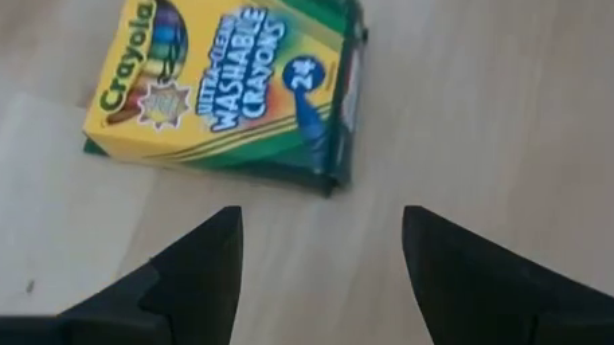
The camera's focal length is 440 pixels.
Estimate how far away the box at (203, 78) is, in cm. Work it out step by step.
Physical span ≈ 10.2 cm
Edges: (103, 68), (356, 95)
Span in the image = √((356 - 103)² + (95 - 68)²) = 254 px
Distance = focal length · physical span / span in the image = 440 · 10.2 / 254 = 17.7 cm
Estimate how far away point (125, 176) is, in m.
0.194
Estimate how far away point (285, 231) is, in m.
0.172
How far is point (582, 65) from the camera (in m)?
0.166
